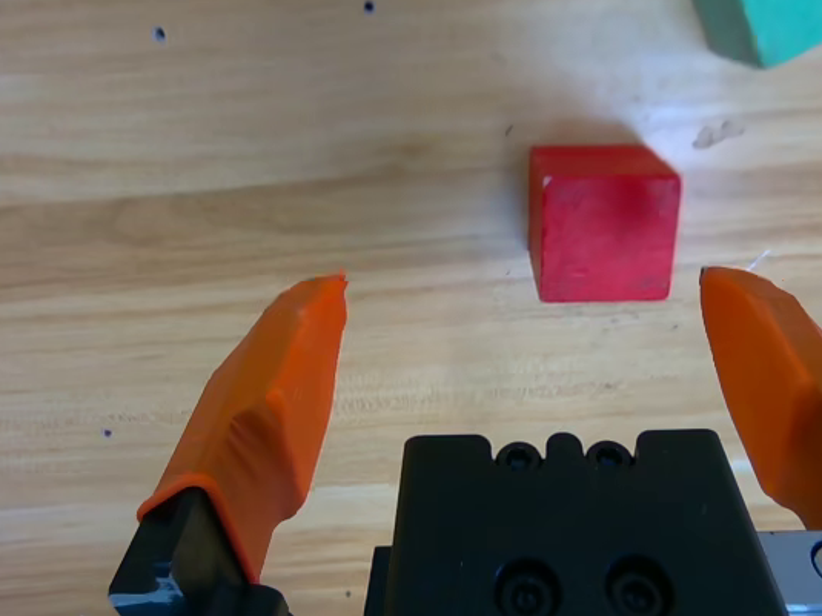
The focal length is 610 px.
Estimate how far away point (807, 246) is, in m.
0.224
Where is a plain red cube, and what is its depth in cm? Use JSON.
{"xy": [601, 202], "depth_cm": 17.2}
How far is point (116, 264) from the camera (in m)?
0.223
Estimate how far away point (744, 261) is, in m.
0.226
